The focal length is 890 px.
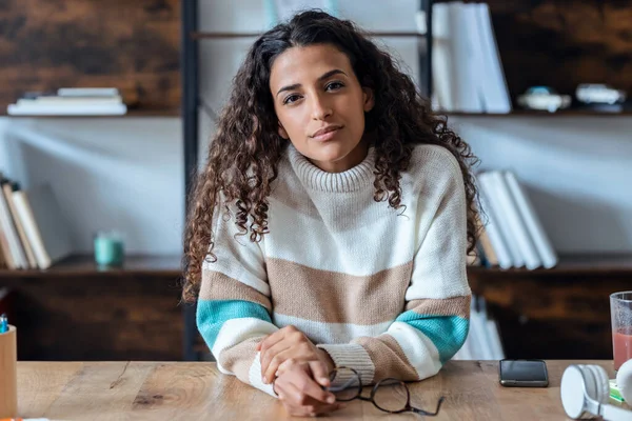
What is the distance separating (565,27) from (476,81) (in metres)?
0.43

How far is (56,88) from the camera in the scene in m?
2.96

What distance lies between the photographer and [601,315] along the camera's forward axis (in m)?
2.98

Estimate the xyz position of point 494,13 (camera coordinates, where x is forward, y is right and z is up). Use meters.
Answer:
(2.88, 0.58, 0.64)

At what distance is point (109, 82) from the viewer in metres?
2.96

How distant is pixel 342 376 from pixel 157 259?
5.56ft

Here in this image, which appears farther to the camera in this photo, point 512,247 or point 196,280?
point 512,247

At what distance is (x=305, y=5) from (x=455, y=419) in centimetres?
172

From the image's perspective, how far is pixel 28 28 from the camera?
2943mm

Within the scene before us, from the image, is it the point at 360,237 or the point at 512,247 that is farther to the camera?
the point at 512,247

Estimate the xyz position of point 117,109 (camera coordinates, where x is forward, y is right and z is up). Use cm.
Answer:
(274, -61, 31)

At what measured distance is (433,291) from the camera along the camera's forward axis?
1.56m

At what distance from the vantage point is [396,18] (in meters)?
2.92

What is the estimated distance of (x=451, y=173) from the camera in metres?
1.65

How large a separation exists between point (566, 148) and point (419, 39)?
63 cm

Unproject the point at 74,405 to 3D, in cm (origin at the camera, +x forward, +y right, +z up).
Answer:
(126, -34, -28)

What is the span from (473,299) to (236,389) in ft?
5.34

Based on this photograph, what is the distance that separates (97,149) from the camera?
3.01 meters

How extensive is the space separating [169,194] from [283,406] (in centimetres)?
183

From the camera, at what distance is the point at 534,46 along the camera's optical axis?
290 centimetres

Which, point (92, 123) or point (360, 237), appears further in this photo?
point (92, 123)
